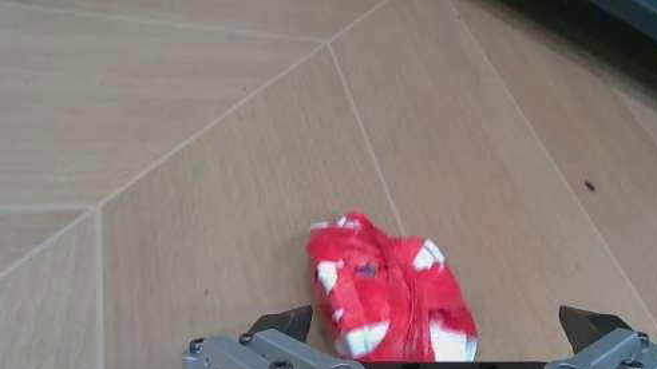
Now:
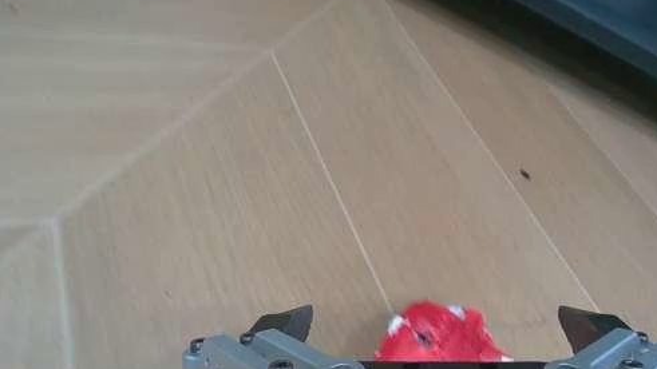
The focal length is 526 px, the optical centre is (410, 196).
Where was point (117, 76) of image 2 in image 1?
[171, 62]
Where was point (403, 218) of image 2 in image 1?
[457, 226]
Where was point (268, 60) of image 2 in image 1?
[324, 53]
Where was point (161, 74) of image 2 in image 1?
[215, 62]
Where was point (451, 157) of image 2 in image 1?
[511, 163]
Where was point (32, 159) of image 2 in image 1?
[81, 143]
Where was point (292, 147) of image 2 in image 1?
[344, 144]
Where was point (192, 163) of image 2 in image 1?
[240, 155]
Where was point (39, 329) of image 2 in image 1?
[73, 321]
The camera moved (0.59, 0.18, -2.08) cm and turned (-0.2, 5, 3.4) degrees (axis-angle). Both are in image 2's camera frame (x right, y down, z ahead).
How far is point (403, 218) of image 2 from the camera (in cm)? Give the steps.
Match in image 1: (457, 226)
Lens distortion: small
Without the rotation = (457, 226) rotated by (0.2, -5, -3.4) degrees = (413, 223)
Parallax in x = 413 − 403 = 10 px
Pixels from centre = 413 − 410 = 3 px
Depth = (focal length × move right − pixels from centre × move ahead) / parallax = (526 × 0.59 − 3 × (-2.08)) / 10 = (310.34 − (-6.24)) / 10 = 316.58 / 10 = 31.7 cm
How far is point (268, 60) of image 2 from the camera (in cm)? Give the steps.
Match in image 1: (324, 53)
Lens distortion: small
Without the rotation = (324, 53) rotated by (0.2, -5, -3.4) degrees = (267, 55)
Parallax in y = 55 − 60 = -5 px, too small to triangulate
Depth ≈ 37.8 cm
